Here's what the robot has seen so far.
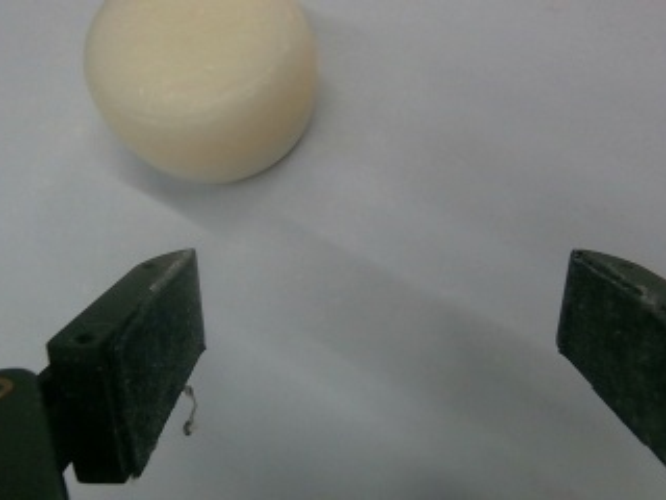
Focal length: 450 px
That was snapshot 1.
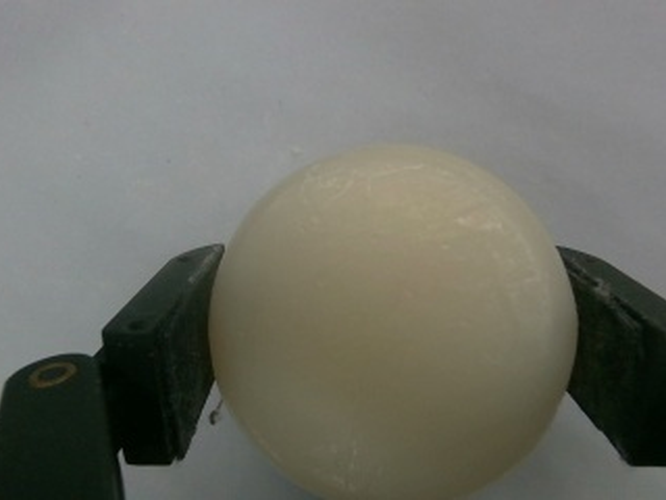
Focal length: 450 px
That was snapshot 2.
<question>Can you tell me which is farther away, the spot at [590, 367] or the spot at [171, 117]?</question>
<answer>the spot at [171, 117]</answer>
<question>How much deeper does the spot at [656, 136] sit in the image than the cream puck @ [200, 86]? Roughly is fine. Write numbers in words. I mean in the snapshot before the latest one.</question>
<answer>two centimetres</answer>
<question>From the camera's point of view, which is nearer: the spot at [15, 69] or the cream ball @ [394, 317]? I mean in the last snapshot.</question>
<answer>the cream ball @ [394, 317]</answer>
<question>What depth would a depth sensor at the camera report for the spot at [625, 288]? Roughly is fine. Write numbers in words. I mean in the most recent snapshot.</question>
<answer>seven centimetres</answer>
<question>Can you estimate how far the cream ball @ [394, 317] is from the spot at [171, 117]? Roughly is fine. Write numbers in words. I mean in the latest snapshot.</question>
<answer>ten centimetres</answer>
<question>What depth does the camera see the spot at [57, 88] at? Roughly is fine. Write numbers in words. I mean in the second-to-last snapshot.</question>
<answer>seventeen centimetres</answer>
